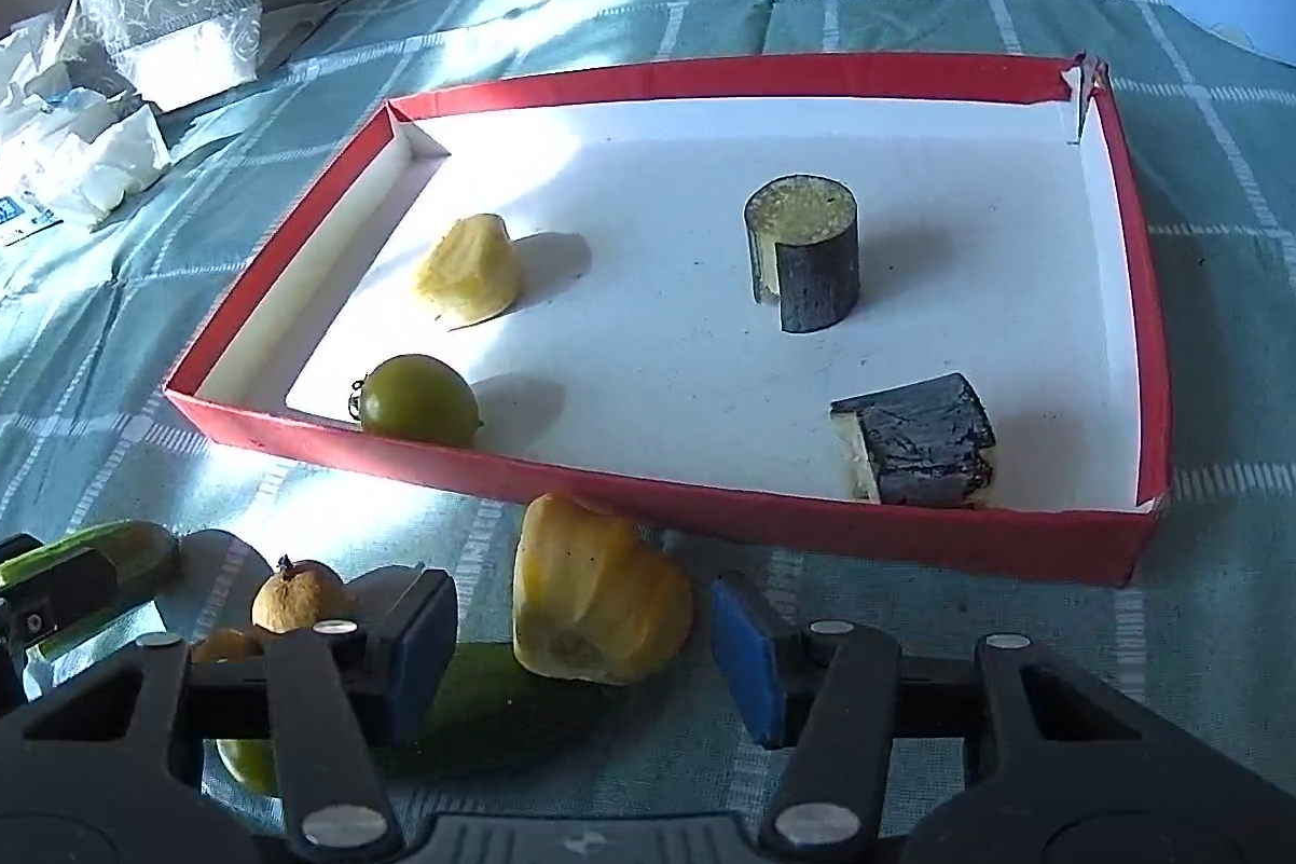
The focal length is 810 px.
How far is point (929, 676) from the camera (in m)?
0.08
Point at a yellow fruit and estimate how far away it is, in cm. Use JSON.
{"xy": [596, 606], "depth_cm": 16.7}
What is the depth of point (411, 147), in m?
0.38
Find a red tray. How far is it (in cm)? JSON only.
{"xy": [1119, 369], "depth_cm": 19.3}
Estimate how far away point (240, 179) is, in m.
0.45
